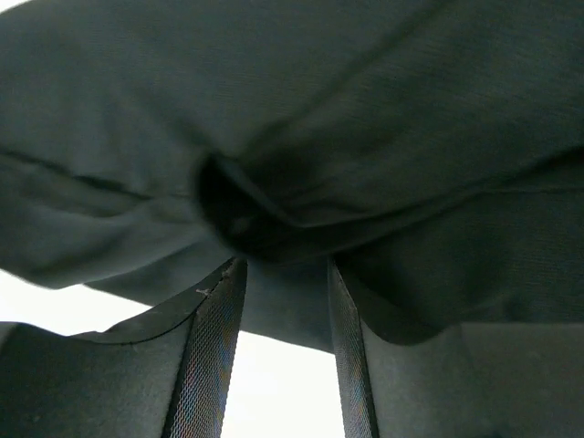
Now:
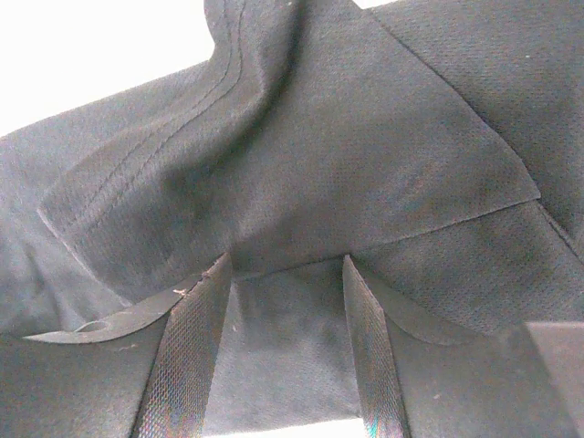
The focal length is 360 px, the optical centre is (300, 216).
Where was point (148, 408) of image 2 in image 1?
on the gripper
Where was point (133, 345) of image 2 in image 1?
on the gripper
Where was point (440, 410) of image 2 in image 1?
on the gripper
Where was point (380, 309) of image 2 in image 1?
on the gripper
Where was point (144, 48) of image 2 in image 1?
out of view
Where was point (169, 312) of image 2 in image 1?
on the gripper
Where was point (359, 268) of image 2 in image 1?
on the gripper
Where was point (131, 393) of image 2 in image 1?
on the gripper
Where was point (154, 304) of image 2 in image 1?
on the gripper
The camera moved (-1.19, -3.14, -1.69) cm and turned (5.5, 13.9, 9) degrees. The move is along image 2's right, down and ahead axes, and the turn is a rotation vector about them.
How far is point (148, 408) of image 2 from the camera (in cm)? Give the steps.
In image 1: it moves with the camera, so can't triangulate
Depth ≈ 7.1 cm
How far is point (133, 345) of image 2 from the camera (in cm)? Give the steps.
In image 1: it moves with the camera, so can't triangulate
Depth ≈ 6.4 cm
